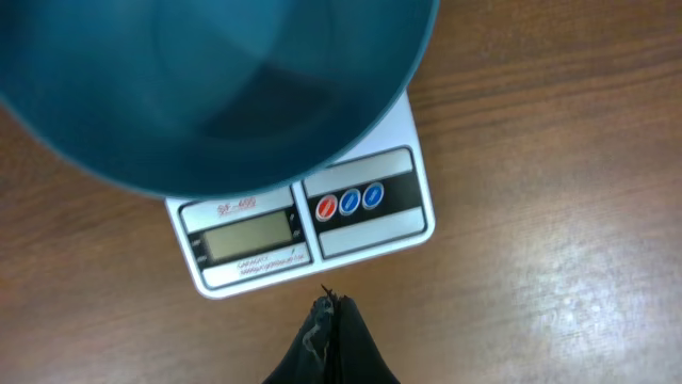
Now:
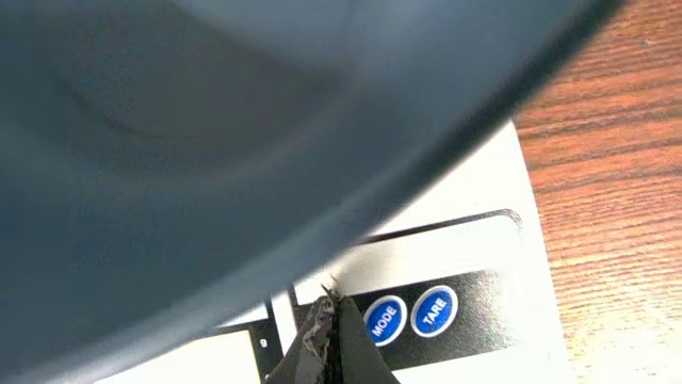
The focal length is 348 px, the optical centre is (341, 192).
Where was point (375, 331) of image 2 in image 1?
[345, 207]
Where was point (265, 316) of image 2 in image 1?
[292, 203]
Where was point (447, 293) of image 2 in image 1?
[379, 186]
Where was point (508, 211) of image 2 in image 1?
[407, 146]
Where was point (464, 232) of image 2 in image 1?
[386, 157]
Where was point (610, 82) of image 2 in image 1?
[464, 76]
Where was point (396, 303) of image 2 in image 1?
[355, 193]
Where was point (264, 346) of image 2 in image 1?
[293, 217]
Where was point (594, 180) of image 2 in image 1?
[454, 129]
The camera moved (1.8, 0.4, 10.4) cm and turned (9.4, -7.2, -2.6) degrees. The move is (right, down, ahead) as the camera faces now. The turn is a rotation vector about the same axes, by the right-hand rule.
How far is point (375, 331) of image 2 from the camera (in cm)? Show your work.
Same point in image 1: (345, 207)
Lens distortion: small
Corrected for the turn = (345, 207) rotated by (-9.4, 7.2, 2.6) degrees = (388, 267)
Disparity in y = 267 - 331 = -64 px
Pixels from centre = 267 - 192 = 75 px
Depth = (focal length × move down - pixels from centre × move ahead) / disparity = (348 × 0.4 - 75 × 10.4) / (-64) = (139.2 - 780) / (-64) = -640.8 / (-64) = 10.0 cm
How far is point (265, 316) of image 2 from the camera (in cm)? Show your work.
Same point in image 1: (292, 203)
Lens distortion: small
Corrected for the turn = (292, 203) rotated by (-9.4, 7.2, 2.6) degrees = (334, 259)
Disparity in x = 334 - 265 = 69 px
Pixels from centre = 334 - 341 = -7 px
Depth = (focal length × move right - pixels from centre × move ahead) / disparity = (348 × 1.8 - (-7) × 10.4) / 69 = (626.4 - (-72.8)) / 69 = 699.2 / 69 = 10.1 cm
